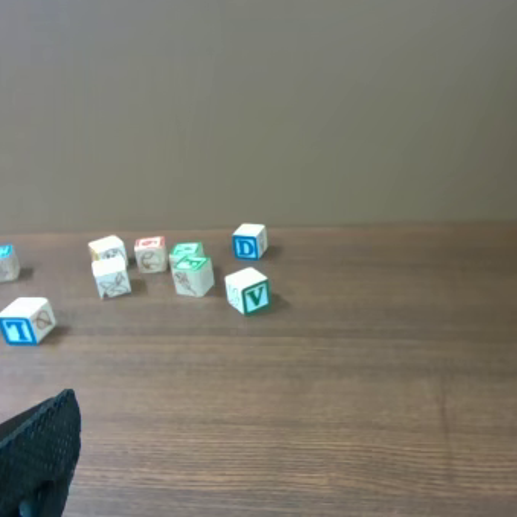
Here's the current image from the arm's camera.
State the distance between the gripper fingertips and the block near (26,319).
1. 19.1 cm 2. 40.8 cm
2

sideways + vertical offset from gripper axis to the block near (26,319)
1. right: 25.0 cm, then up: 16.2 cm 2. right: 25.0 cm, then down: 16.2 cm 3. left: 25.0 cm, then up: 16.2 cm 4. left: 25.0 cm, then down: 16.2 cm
4

